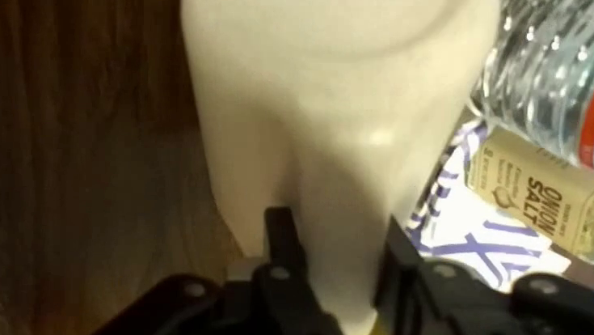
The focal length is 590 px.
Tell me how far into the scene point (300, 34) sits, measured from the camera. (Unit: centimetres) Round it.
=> around 12 cm
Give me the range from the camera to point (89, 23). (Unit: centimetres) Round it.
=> around 19 cm
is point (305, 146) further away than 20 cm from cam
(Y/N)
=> N
